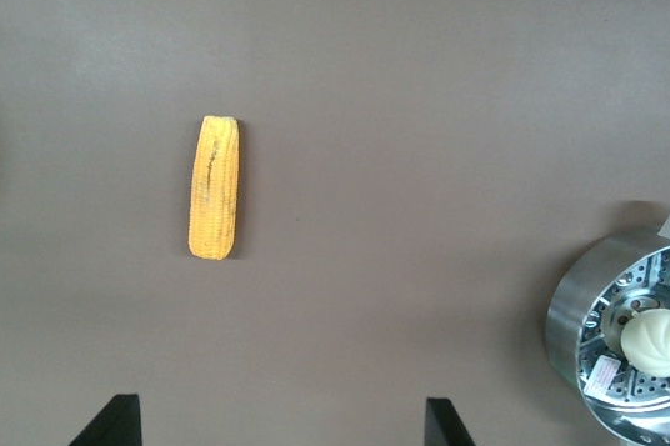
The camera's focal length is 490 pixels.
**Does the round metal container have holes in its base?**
Yes, it does

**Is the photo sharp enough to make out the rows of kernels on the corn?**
Yes, the focus is clear enough to see the rows of kernels.

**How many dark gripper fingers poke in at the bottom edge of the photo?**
Two

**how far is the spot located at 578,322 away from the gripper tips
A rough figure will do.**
17 in.

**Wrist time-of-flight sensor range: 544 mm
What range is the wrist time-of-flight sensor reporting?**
544 mm

